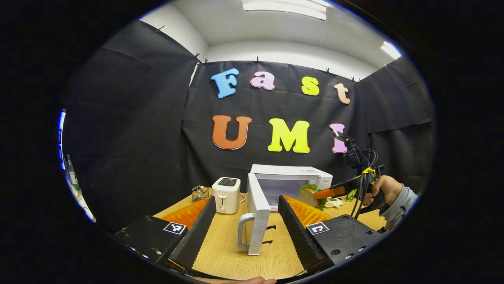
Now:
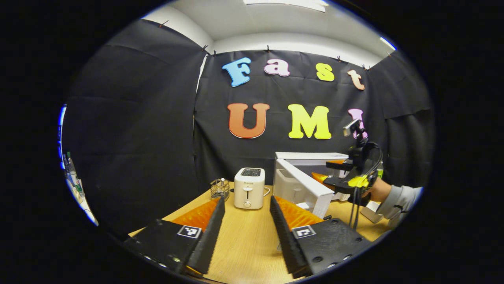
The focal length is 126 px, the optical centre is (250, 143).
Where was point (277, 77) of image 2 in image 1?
[261, 90]
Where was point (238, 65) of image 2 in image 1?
[226, 76]
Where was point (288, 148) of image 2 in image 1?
[265, 160]
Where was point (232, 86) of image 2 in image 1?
[218, 97]
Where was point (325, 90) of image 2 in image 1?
[308, 104]
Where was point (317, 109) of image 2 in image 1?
[298, 123]
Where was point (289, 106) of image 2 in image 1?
[270, 120]
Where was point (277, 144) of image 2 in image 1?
[256, 156]
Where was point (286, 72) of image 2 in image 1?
[271, 86]
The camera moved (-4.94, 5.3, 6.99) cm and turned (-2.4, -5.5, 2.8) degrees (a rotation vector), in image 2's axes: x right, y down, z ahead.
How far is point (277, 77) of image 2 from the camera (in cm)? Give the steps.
Match in image 1: (261, 90)
Lens distortion: too large to triangulate
Depth ≈ 87.7 cm
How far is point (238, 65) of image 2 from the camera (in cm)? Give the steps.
Match in image 1: (226, 76)
Lens distortion: too large to triangulate
Depth ≈ 90.9 cm
